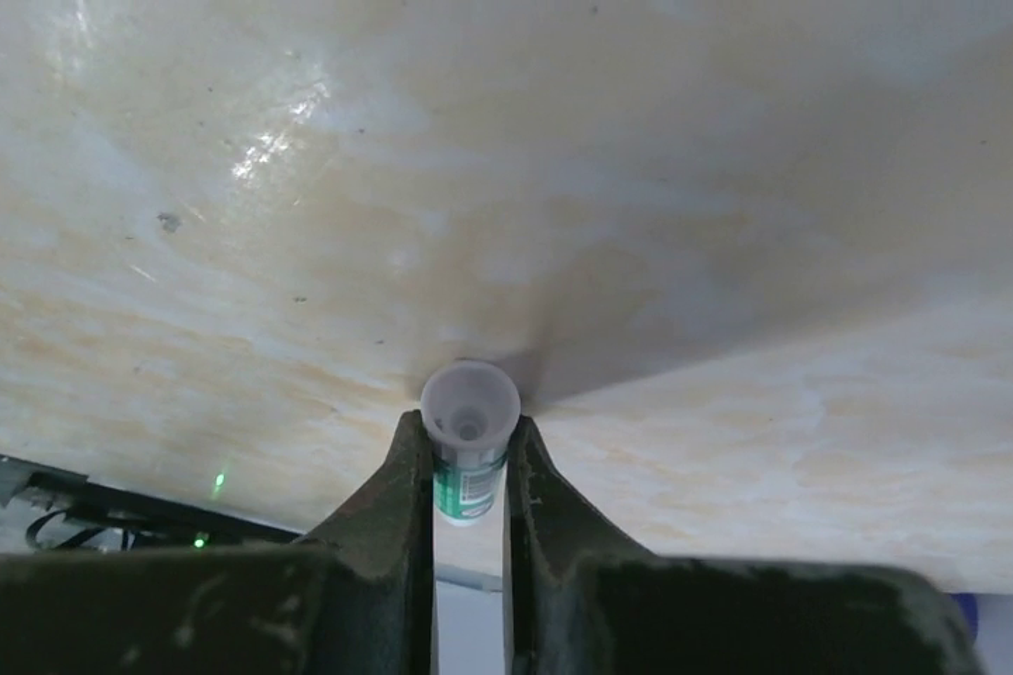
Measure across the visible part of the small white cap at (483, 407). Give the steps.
Real size ~ 2.0 cm
Endpoints: (421, 407), (519, 407)
Apparent size = 519 - 421 = 98 px
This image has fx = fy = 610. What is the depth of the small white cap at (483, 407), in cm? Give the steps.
Depth = focal length * real size / apparent size = 610 * 2.0 / 98 = 12.4 cm
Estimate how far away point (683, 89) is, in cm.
6.1
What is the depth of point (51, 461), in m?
0.312
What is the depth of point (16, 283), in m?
0.124
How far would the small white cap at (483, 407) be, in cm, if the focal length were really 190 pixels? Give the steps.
Depth = focal length * real size / apparent size = 190 * 2.0 / 98 = 3.9 cm
